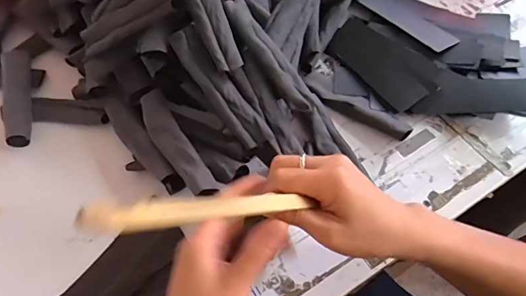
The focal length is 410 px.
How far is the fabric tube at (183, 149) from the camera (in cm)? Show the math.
Endpoints: (144, 94), (209, 194)
Actual size: about 13.0 cm
Size in the image = sqrt((209 - 144)^2 + (194 - 94)^2) = 119 px
Depth = focal length * actual size / size in the image = 410 * 13.0 / 119 = 44.8 cm
